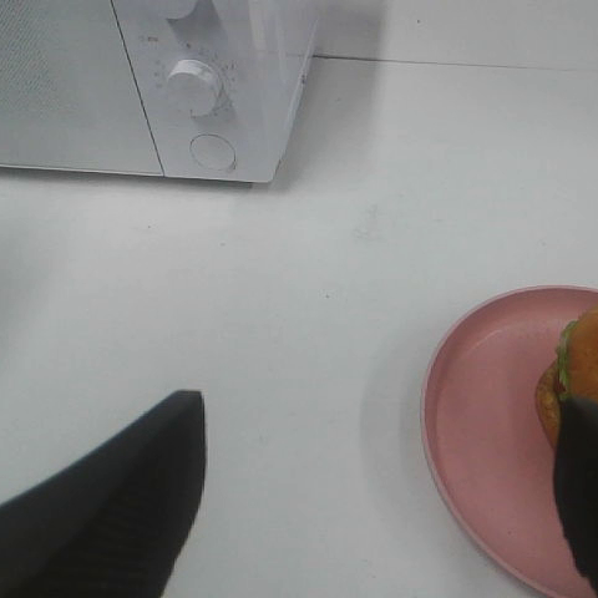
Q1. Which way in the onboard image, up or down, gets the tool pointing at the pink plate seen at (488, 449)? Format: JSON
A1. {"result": "down"}

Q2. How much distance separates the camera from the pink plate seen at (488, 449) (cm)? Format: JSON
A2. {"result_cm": 36.1}

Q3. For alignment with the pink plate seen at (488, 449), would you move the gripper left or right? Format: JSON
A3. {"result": "right"}

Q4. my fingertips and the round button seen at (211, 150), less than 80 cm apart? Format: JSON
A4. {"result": true}

